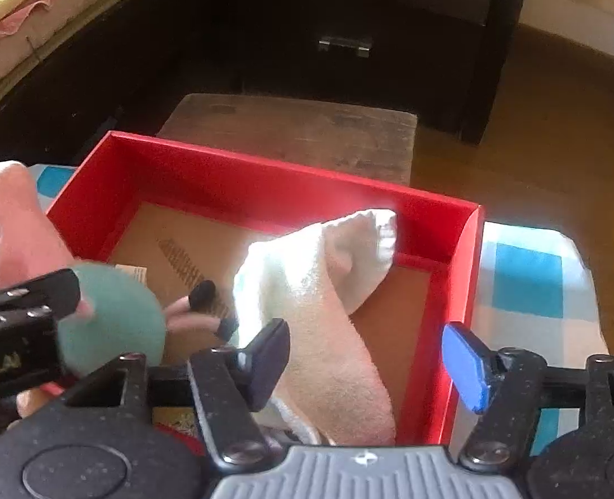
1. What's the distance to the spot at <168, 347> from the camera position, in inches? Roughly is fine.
10 in
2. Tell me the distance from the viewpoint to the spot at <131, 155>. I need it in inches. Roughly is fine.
12 in
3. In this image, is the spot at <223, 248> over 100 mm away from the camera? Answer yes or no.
yes
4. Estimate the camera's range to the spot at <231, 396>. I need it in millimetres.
79 mm
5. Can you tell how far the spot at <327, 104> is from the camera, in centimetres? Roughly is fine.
42 cm
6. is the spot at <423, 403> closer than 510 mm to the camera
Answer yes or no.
yes
